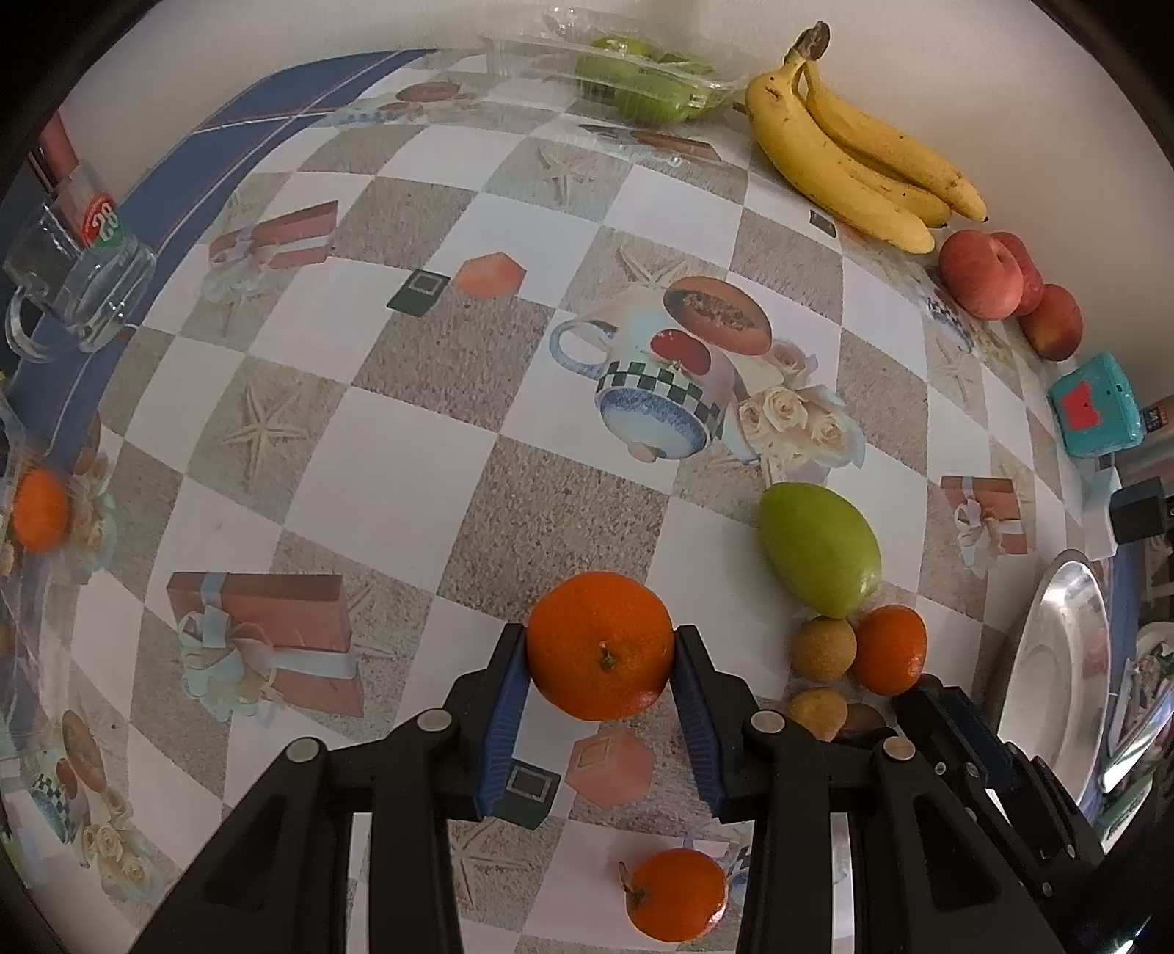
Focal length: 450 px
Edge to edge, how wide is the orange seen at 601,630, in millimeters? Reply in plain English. The true width of the orange seen at 601,630 is 35 mm.
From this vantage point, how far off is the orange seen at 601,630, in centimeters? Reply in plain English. From where the picture was taken, the orange seen at 601,630 is about 10 cm away.
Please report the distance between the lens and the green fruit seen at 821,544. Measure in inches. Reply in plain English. The green fruit seen at 821,544 lies at roughly 5 in from the camera.
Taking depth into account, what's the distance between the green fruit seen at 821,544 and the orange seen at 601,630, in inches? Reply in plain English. The real-world distance between the green fruit seen at 821,544 and the orange seen at 601,630 is approximately 3 in.
